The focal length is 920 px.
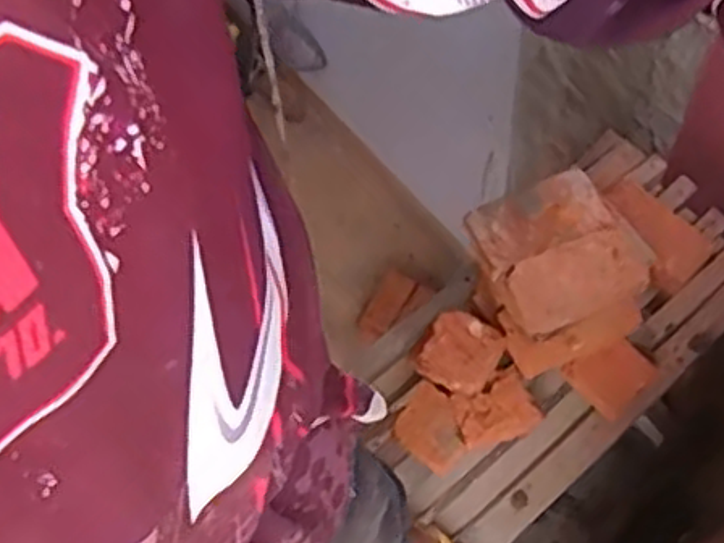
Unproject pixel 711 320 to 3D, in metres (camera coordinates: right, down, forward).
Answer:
(0.598, 0.084, 1.512)

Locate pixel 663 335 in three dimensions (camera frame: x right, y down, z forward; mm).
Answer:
(519, 110, 1531)

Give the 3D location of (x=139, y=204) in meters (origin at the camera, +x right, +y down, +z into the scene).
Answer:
(-0.054, -0.016, 0.239)

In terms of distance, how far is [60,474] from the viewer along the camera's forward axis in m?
0.27

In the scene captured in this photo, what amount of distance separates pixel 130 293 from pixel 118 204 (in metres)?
0.03

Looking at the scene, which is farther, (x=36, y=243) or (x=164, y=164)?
(x=164, y=164)

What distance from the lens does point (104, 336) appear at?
24.9 centimetres

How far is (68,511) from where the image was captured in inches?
11.15

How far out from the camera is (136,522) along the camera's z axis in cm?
31.8

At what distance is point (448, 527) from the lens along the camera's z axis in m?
1.41

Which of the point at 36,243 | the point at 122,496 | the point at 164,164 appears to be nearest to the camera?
the point at 36,243

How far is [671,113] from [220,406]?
1.75 metres

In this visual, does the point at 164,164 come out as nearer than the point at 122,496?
Yes

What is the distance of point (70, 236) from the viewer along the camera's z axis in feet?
0.73

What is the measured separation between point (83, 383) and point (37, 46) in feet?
0.31

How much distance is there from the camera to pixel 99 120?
0.21m

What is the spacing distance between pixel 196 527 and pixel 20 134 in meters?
0.21

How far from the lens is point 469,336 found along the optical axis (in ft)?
4.73

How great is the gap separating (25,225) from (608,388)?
127.6 cm

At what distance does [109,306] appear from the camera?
0.807ft

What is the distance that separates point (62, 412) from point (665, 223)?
1.47 m

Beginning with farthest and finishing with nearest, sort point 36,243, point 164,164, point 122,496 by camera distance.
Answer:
point 122,496, point 164,164, point 36,243
